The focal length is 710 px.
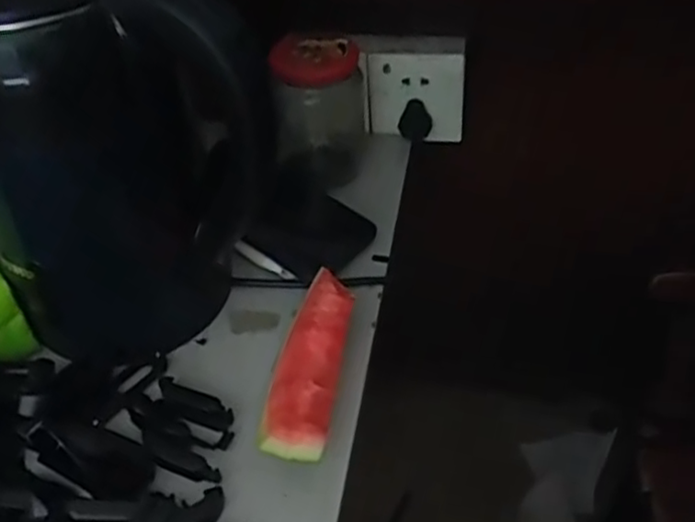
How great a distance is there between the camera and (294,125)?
0.584 m

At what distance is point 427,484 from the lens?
101.5cm

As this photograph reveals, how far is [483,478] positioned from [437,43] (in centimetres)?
64.9

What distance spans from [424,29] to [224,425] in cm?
43.0

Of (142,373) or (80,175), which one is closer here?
(80,175)

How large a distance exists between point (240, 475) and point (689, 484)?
1.572 ft

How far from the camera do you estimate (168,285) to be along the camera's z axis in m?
0.475

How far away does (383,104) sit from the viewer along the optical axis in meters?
0.665

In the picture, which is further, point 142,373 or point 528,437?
point 528,437

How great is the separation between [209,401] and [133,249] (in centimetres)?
10.7

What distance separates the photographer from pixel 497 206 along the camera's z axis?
71.1cm

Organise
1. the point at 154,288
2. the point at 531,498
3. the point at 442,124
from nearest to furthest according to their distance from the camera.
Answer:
1. the point at 154,288
2. the point at 442,124
3. the point at 531,498

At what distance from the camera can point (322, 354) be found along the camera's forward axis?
1.503 feet

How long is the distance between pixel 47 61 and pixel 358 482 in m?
0.773

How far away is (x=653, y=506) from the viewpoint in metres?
0.699

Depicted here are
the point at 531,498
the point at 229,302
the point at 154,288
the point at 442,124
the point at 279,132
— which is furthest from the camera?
the point at 531,498

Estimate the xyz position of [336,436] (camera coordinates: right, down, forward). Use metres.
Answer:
(-0.007, 0.114, 0.461)

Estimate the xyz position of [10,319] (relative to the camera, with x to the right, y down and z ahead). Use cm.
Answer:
(-22.4, 3.9, 47.1)

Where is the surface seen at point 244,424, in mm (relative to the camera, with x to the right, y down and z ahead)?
(-65, 103, 447)

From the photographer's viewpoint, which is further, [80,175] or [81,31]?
[80,175]

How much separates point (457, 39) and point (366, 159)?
135 mm

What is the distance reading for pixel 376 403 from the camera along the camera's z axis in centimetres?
104.4

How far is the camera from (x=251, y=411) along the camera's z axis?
0.452 m
